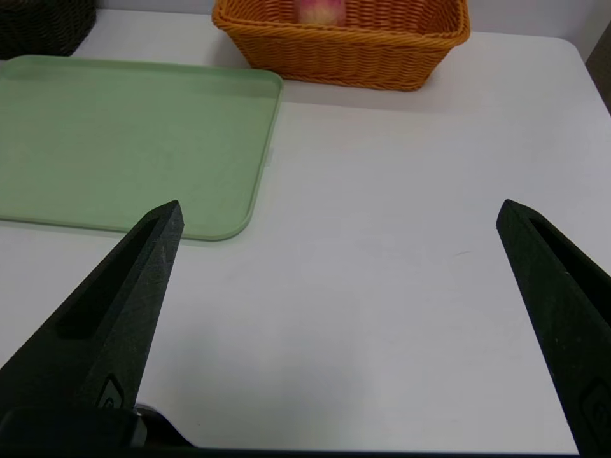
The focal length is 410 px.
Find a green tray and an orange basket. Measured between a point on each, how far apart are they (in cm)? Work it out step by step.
Green tray: at (83, 140), depth ≈ 46.6 cm
Orange basket: at (380, 53), depth ≈ 47.0 cm
Gap across the image ≈ 35.2 cm
Depth gap = 47.0 − 46.6 = 0.4 cm
Total distance = √(gap across the image² + depth gap²) = √(35.2² + 0.4²) = 35.2 cm
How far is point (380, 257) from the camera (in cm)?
37.9
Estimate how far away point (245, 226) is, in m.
0.396
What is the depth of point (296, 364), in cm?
32.0
